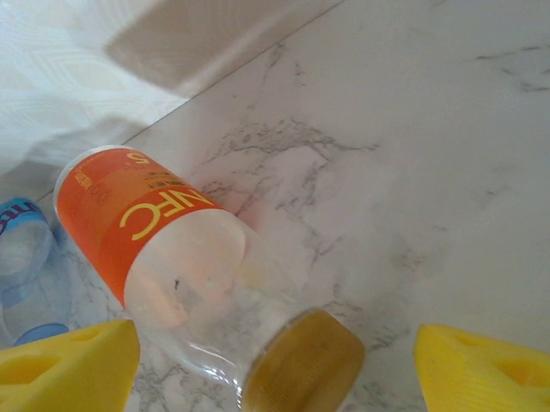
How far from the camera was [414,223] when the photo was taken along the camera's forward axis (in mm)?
115

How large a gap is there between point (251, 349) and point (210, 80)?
153 millimetres

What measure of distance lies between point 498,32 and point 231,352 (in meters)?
0.130

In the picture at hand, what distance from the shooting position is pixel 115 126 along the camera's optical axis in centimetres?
23.8

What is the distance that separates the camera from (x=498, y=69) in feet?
0.346

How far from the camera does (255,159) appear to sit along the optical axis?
0.552 ft

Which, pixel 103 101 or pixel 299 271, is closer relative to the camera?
pixel 299 271

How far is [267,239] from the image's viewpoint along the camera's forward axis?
15.6 centimetres

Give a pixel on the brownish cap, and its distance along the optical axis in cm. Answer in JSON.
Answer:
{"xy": [305, 365], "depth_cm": 9.0}

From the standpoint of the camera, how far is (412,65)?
12.4cm

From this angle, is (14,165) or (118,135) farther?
(14,165)

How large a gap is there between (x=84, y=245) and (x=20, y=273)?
0.589 feet

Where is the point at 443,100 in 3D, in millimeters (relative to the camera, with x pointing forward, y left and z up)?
(115, -58, 37)

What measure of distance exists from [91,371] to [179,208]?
2.54 inches

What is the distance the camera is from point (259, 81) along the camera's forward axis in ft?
0.571

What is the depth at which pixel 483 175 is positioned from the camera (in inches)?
4.10

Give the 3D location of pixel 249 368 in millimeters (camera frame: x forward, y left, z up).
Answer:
(94, 7, -45)
